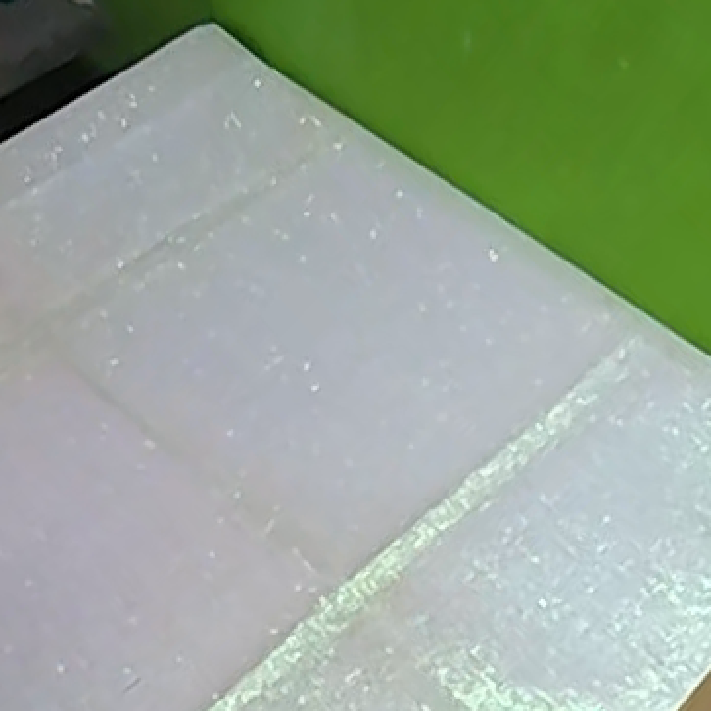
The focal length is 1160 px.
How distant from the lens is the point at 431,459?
682mm

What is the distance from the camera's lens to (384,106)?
88.0 centimetres

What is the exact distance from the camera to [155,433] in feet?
2.291

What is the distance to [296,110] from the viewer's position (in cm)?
86.3

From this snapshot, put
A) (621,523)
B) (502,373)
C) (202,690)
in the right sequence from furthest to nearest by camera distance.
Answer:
(502,373)
(621,523)
(202,690)

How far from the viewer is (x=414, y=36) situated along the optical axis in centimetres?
81.1

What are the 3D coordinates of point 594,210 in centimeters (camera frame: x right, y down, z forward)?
(14.7, -8.9, 75.2)

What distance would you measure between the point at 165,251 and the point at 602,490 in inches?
12.93

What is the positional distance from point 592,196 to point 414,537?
249 millimetres

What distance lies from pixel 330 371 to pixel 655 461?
19.9cm

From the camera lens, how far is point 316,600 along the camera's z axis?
62.4 centimetres

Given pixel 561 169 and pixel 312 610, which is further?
pixel 561 169

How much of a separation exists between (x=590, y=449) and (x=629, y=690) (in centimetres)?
14.9

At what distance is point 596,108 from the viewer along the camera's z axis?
704 millimetres

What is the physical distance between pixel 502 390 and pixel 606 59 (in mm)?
195

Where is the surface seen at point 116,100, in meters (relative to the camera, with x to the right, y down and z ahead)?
(-0.180, -0.191, 0.878)

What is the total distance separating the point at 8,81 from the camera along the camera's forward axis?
0.930 metres

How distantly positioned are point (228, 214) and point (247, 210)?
0.046 ft

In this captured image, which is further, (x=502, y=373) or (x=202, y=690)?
(x=502, y=373)

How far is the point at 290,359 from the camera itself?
732 millimetres

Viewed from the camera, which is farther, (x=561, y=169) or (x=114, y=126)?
(x=114, y=126)

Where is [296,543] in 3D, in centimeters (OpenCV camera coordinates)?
(-3.3, 10.6, 64.7)

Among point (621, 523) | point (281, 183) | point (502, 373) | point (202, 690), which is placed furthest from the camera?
point (281, 183)
